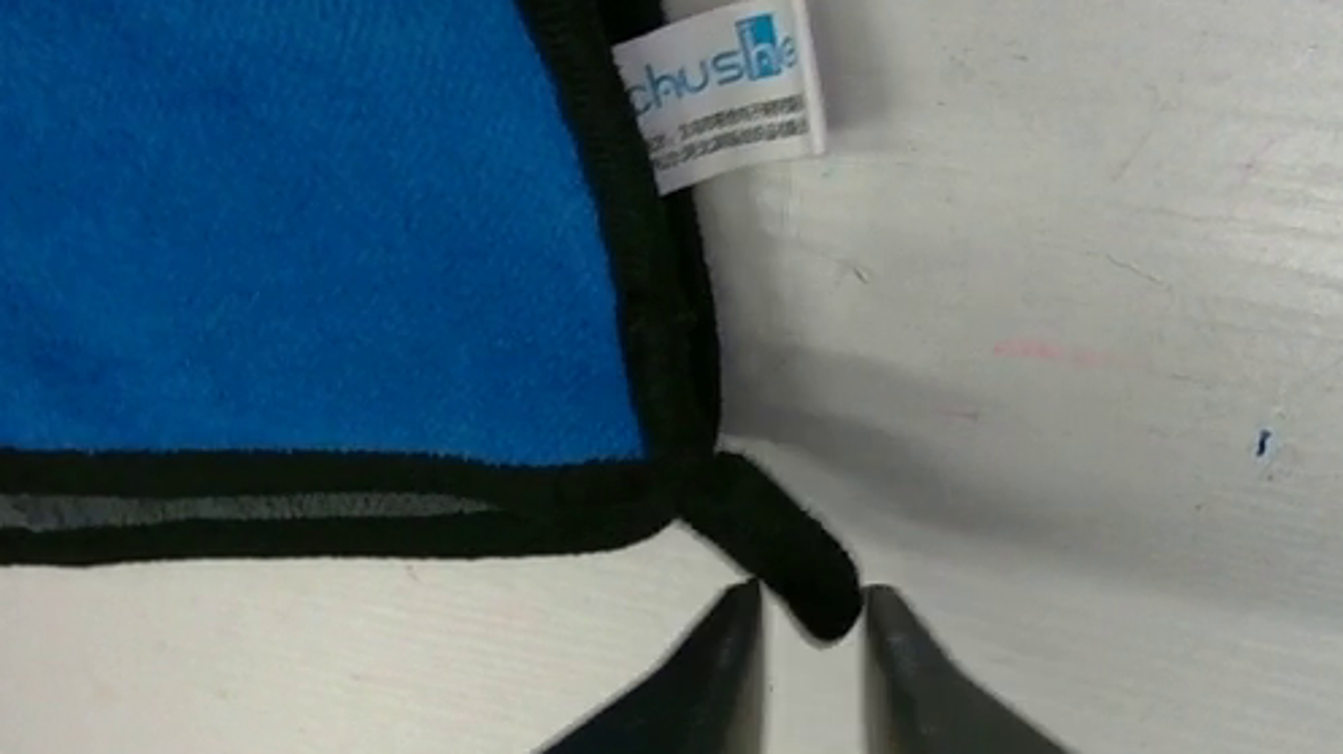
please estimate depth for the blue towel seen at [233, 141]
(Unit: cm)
About 15.3 centimetres.
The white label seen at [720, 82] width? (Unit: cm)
2.5 centimetres, roughly.
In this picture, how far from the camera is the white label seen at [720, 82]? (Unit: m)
I'd estimate 0.138 metres.
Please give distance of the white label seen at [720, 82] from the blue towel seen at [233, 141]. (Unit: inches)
It's about 2.9 inches.
